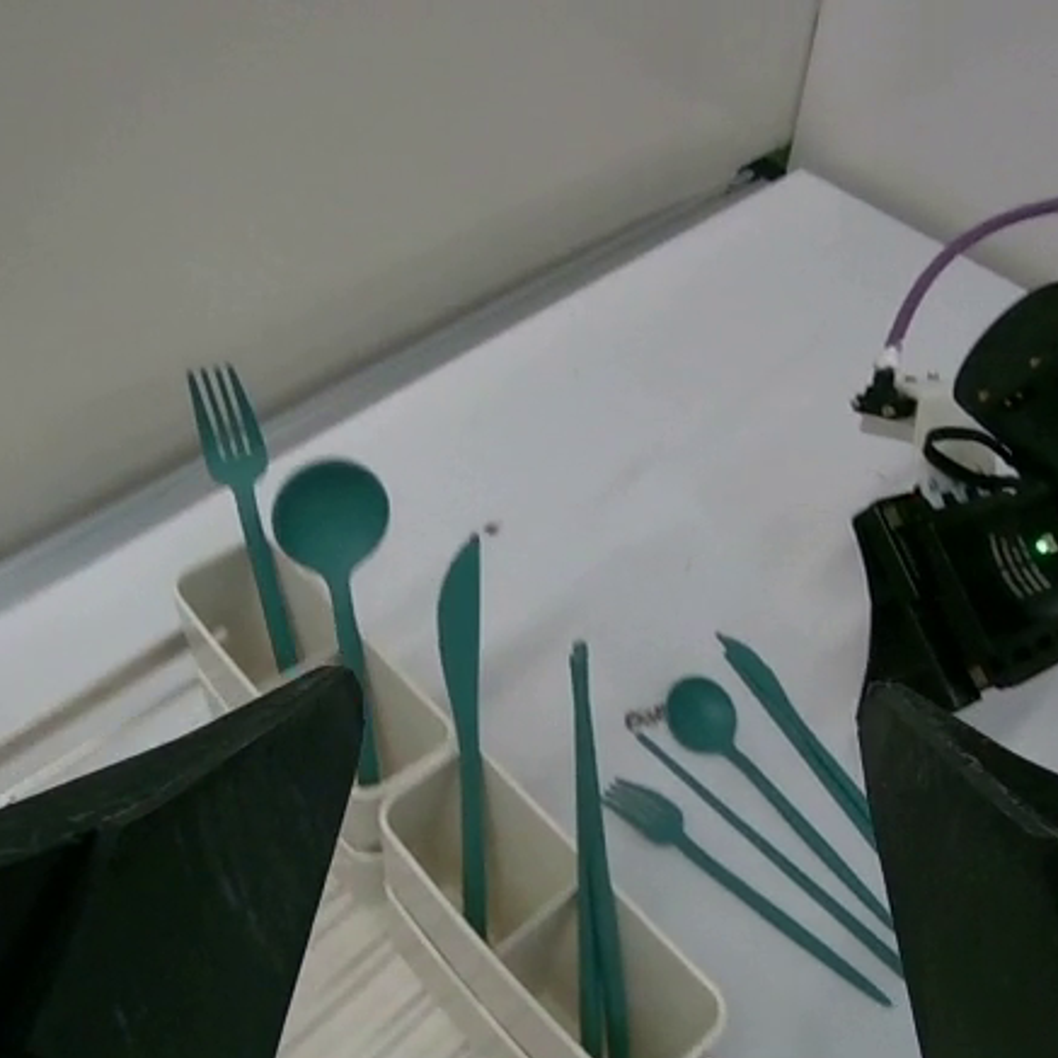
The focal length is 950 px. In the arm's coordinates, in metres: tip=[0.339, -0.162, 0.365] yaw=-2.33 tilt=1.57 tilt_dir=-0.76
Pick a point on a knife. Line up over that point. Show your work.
Knife: pixel (461, 657)
Spot straight below the gripper: (579, 1051)
Gap right in the image ≈ -0.046 m
Gap up in the image ≈ 0.102 m
Image right, in the arm's axes = (cos(yaw), sin(yaw)) = (cos(-2.33), sin(-2.33)) = (-0.688, -0.725)
Image up, in the arm's axes = (-sin(yaw), cos(yaw)) = (0.725, -0.688)
Move = gap right × image right + gap up × image up = -0.046 × (-0.688, -0.725) + 0.102 × (0.725, -0.688) = (0.106, -0.037) m
Goal = tip + move = (0.339, -0.162) + (0.106, -0.037) = (0.445, -0.199) m
Distance to move = √(0.106² + (-0.037)²) = 0.112 m
Lined up before the move (within 0.02 m)? 0.112 ≥ 0.02, so no
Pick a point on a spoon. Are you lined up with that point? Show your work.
Spoon: pixel (330, 524)
Spot straight below the gripper: (579, 1051)
Gap right in the image ≈ -0.099 m
Gap up in the image ≈ 0.154 m
Image right, in the arm's axes = (cos(yaw), sin(yaw)) = (cos(-2.33), sin(-2.33)) = (-0.688, -0.725)
Image up, in the arm's axes = (-sin(yaw), cos(yaw)) = (0.725, -0.688)
Move = gap right × image right + gap up × image up = -0.099 × (-0.688, -0.725) + 0.154 × (0.725, -0.688) = (0.180, -0.034) m
Goal = tip + move = (0.339, -0.162) + (0.180, -0.034) = (0.519, -0.196) m
Distance to move = √(0.180² + (-0.034)²) = 0.183 m
Lined up (within 0.02 m)? 0.183 ≥ 0.02, so no
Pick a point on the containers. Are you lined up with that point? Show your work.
Containers: pixel (504, 875)
Spot straight below the gripper: (579, 1051)
Gap right in the image ≈ -0.030 m
Gap up in the image ≈ 0.058 m
Image right, in the arm's axes = (cos(yaw), sin(yaw)) = (cos(-2.33), sin(-2.33)) = (-0.688, -0.725)
Image up, in the arm's axes = (-sin(yaw), cos(yaw)) = (0.725, -0.688)
Move = gap right × image right + gap up × image up = -0.030 × (-0.688, -0.725) + 0.058 × (0.725, -0.688) = (0.063, -0.018) m
Goal = tip + move = (0.339, -0.162) + (0.063, -0.018) = (0.402, -0.180) m
Distance to move = √(0.063² + (-0.018)²) = 0.066 m
Lined up (within 0.02 m)? 0.066 ≥ 0.02, so no
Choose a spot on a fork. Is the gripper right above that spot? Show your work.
Fork: pixel (238, 485)
Spot straight below the gripper: (579, 1051)
Gap right in the image ≈ -0.144 m
Gap up in the image ≈ 0.184 m
Image right, in the arm's axes = (cos(yaw), sin(yaw)) = (cos(-2.33), sin(-2.33)) = (-0.688, -0.725)
Image up, in the arm's axes = (-sin(yaw), cos(yaw)) = (0.725, -0.688)
Move = gap right × image right + gap up × image up = -0.144 × (-0.688, -0.725) + 0.184 × (0.725, -0.688) = (0.232, -0.022) m
Goal = tip + move = (0.339, -0.162) + (0.232, -0.022) = (0.571, -0.184) m
Distance to move = √(0.232² + (-0.022)²) = 0.233 m
Lined up (within 0.02 m)? 0.233 ≥ 0.02, so no
